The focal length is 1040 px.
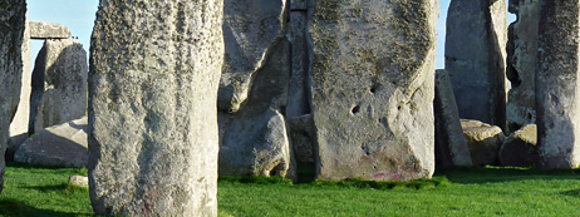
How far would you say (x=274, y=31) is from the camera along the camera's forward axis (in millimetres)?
14269

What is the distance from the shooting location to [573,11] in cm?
1527

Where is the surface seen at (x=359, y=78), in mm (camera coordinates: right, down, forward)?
(909, -393, 13498)

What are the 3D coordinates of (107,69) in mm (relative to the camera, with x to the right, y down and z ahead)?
(-1519, -327, 8717)

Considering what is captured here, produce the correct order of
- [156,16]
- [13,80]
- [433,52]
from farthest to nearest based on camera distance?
[433,52] > [13,80] > [156,16]

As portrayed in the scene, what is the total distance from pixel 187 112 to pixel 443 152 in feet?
25.6

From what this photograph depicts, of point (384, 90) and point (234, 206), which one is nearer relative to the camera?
point (234, 206)

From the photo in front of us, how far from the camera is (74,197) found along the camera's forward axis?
36.4ft

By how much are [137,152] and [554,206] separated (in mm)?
4829

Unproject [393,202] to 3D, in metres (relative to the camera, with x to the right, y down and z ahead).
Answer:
(1.14, 1.03, 11.47)

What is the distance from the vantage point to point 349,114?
1356 centimetres

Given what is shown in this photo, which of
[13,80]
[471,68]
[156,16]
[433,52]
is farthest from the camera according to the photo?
[471,68]

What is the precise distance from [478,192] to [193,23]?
5.36 metres

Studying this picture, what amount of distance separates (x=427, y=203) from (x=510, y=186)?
2.34 m

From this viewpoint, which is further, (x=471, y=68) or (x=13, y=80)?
(x=471, y=68)

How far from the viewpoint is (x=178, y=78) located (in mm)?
8574

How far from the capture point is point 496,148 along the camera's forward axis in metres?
16.5

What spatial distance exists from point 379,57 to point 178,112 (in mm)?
5305

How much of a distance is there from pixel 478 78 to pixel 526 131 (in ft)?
14.1

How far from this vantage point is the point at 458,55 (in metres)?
20.9

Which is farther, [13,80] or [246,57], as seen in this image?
[246,57]

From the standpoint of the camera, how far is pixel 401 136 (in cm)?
1352

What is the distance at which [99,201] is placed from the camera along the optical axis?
8.94 meters
